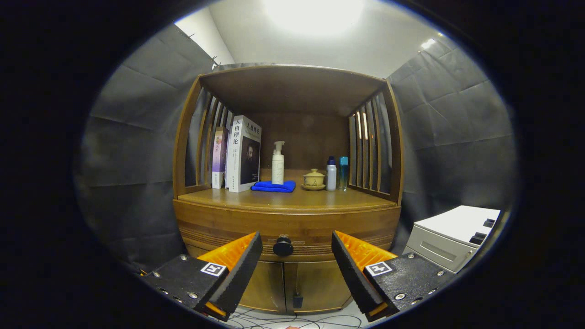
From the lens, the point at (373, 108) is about three hundred ninety-one millimetres away.
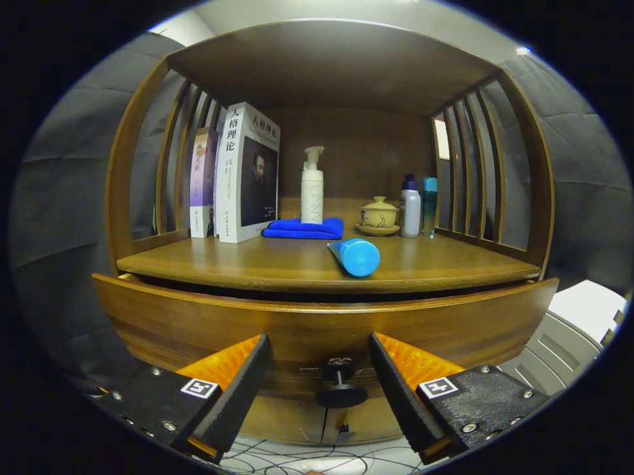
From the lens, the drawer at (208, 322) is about one hundred thirty-seven millimetres away.
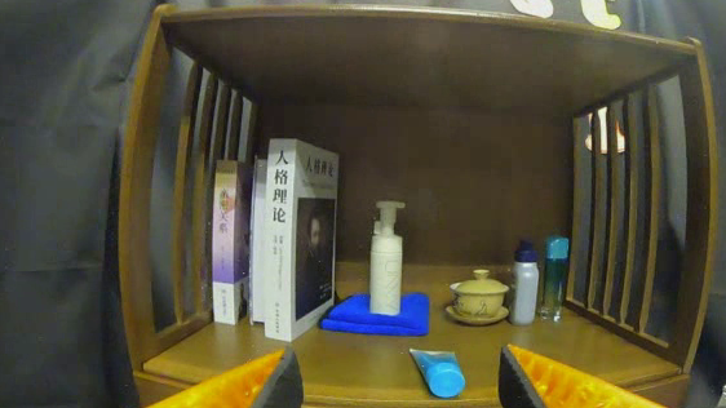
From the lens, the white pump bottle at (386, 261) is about five hundred seventy millimetres away.
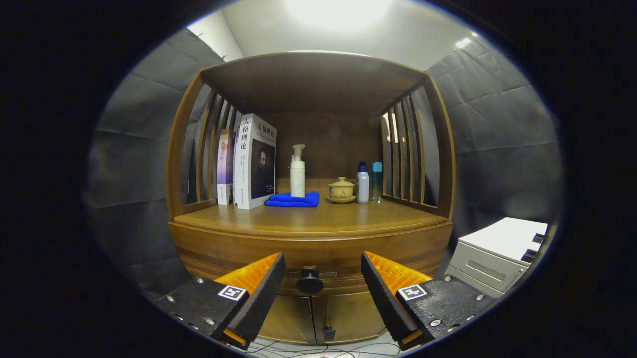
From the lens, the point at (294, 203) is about four hundred twelve millimetres away.
